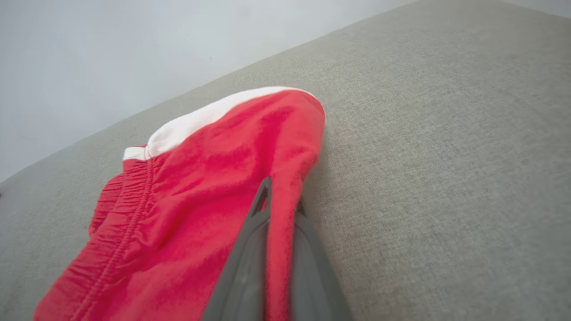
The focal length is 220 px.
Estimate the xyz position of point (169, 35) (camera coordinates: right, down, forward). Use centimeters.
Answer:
(-23.1, -28.3, 42.8)

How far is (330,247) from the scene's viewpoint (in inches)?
4.64

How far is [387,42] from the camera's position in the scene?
0.817ft

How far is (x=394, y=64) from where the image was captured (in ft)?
0.694

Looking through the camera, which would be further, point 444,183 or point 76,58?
point 76,58

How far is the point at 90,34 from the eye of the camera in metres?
0.414

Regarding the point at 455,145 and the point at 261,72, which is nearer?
the point at 455,145

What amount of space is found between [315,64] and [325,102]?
0.088 m

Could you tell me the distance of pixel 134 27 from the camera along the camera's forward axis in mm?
412

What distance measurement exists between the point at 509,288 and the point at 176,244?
0.169 meters

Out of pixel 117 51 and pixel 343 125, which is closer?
pixel 343 125

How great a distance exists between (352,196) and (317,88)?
0.130m

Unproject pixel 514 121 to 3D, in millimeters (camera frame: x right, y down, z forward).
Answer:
(147, -36, 136)

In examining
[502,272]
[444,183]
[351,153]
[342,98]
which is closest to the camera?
[502,272]

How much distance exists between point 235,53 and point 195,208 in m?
0.427

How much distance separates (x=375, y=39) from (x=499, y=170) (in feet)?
0.721

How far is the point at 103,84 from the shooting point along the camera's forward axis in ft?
1.589

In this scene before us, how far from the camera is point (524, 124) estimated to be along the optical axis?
0.133 metres

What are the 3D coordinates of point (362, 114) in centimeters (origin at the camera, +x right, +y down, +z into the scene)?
(6.1, -5.0, 17.4)

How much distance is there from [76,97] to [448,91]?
71.8 cm

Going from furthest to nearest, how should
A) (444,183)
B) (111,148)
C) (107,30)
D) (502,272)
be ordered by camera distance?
(107,30), (111,148), (444,183), (502,272)

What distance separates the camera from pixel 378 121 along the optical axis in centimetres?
16.4

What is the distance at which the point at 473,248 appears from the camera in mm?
101
